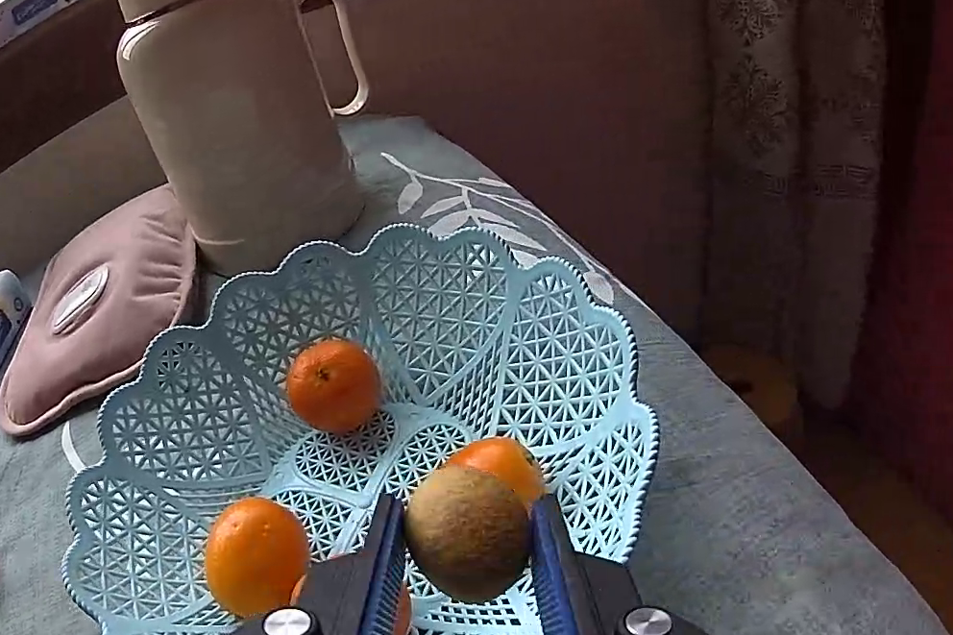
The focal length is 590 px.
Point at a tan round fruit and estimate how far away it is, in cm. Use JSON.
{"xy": [466, 531], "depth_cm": 10.8}
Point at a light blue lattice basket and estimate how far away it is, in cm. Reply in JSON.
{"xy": [469, 323], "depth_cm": 25.3}
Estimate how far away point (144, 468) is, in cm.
22.3
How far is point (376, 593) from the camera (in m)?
0.088
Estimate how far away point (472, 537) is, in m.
0.108
